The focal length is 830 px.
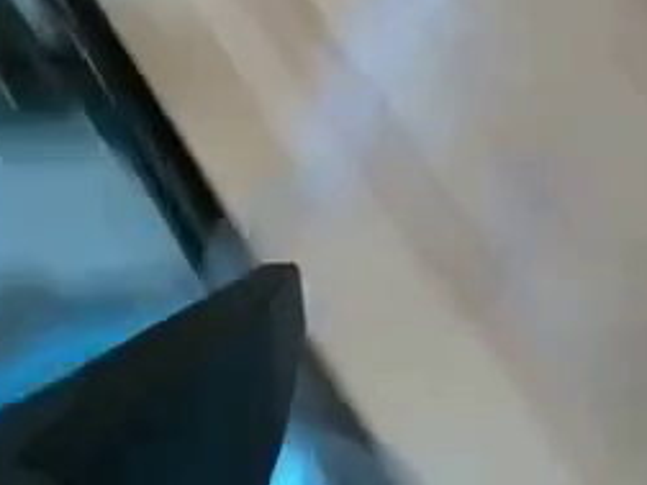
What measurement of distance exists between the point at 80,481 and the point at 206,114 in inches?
12.49

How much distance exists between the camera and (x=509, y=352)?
0.281 m

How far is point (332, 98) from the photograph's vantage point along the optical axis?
32.1 centimetres

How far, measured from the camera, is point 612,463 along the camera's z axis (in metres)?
0.259

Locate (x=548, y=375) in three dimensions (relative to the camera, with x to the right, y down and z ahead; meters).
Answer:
(0.075, 0.044, 0.272)

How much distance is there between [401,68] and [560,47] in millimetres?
65

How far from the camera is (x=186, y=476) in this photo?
3.12 inches

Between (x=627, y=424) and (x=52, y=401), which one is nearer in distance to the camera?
(x=52, y=401)

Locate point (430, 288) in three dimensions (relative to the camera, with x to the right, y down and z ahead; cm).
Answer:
(3.9, 1.6, 30.0)

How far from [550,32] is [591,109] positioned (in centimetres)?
2.9

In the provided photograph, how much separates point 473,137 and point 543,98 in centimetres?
3.0

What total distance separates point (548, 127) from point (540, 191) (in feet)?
0.069

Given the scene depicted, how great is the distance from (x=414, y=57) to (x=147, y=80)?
6.07 inches

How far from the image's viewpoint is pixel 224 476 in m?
0.087

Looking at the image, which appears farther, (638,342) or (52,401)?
(638,342)

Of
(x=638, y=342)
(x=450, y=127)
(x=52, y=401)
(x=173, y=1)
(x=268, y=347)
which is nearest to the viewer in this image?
(x=52, y=401)

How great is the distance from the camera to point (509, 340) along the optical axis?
281 millimetres

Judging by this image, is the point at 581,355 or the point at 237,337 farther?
the point at 581,355

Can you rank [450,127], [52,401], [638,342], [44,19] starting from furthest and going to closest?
[44,19] > [450,127] > [638,342] > [52,401]

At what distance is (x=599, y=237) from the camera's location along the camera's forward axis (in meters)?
0.250

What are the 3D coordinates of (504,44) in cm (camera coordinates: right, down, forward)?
(5.9, -6.5, 26.3)

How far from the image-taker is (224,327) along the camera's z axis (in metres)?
0.088

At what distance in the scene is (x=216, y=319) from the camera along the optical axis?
0.090m
